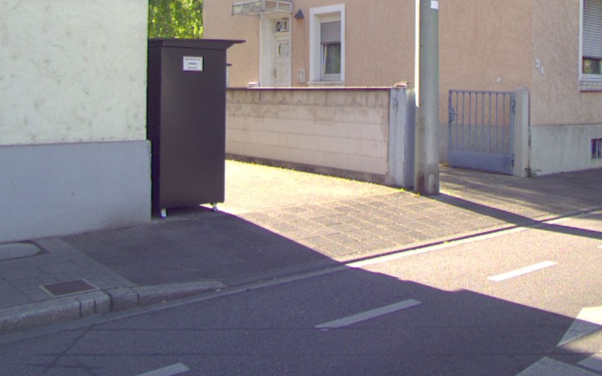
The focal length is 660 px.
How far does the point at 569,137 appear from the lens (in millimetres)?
12723

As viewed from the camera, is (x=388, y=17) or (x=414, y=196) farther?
(x=388, y=17)

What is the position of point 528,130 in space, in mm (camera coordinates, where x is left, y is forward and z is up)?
(-4130, 11923, 995)

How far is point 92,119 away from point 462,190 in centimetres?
556

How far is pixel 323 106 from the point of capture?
11.2m

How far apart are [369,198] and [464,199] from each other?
1.48 meters

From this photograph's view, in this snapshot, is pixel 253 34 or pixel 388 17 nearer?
pixel 388 17

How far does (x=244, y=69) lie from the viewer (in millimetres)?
19077

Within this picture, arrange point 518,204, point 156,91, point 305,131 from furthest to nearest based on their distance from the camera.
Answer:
point 305,131
point 518,204
point 156,91

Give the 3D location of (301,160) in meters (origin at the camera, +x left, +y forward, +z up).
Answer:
(0.00, 11.83, 0.48)

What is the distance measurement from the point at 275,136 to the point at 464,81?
397cm

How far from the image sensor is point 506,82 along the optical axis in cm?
1236

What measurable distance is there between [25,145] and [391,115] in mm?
5435

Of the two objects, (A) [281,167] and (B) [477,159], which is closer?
(A) [281,167]

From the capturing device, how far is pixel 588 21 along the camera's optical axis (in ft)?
43.7

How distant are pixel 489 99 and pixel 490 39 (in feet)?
3.70

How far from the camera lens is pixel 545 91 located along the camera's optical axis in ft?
39.9

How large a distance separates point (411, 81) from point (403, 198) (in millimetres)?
1798

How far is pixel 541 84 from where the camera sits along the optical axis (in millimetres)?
12049

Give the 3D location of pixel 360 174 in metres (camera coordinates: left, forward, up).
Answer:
(-0.96, 10.67, 0.21)

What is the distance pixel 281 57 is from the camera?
18236mm

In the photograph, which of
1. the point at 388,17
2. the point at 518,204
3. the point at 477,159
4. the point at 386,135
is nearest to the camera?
the point at 518,204

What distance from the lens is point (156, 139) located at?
7.54m
